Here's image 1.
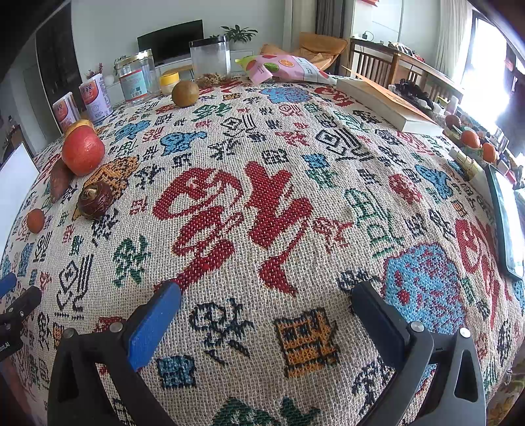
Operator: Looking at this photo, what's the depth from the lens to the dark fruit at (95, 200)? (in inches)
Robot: 5.2 inches
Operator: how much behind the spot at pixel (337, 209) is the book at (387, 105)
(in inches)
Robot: 3.7 inches
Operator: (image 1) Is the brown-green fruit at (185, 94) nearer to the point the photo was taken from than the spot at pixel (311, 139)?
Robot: no
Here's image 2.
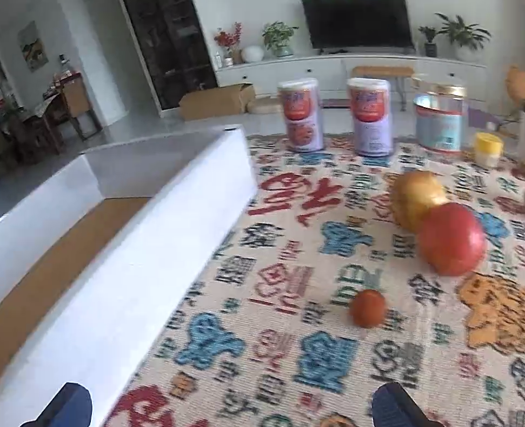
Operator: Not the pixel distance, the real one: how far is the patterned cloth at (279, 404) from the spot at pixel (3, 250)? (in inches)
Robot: 17.2 inches
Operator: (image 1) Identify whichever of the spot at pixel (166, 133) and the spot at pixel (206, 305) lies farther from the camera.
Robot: the spot at pixel (166, 133)
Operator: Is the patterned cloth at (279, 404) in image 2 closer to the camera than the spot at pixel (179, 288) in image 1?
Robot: no
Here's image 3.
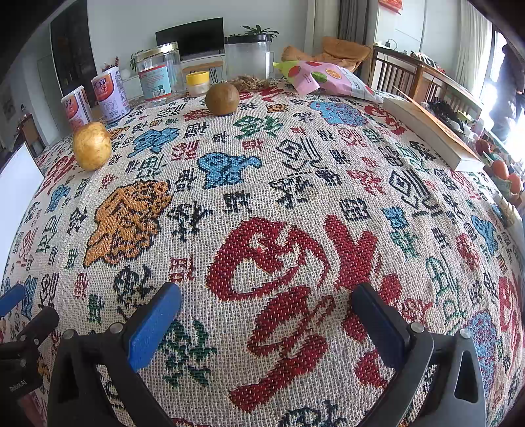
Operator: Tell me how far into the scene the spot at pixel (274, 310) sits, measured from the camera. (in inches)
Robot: 4.1 inches
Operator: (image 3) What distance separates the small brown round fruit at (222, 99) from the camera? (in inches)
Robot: 8.7 inches
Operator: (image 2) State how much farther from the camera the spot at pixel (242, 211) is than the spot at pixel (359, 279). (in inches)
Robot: 5.2 inches
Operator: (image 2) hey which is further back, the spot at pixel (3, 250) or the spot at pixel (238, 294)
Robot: the spot at pixel (3, 250)
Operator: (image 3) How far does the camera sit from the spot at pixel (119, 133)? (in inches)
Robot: 9.8 inches
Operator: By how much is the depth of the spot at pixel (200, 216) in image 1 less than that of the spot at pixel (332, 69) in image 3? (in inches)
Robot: 5.7 inches
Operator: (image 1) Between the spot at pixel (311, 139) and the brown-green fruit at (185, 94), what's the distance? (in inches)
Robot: 8.5 inches
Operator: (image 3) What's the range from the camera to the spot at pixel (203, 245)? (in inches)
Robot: 5.1 inches
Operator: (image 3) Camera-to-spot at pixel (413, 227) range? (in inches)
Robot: 5.3 inches
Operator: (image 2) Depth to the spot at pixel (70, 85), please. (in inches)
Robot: 137.7 inches
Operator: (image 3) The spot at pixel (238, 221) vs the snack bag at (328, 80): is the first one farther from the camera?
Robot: no
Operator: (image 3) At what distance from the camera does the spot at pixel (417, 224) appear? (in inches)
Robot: 5.4 inches
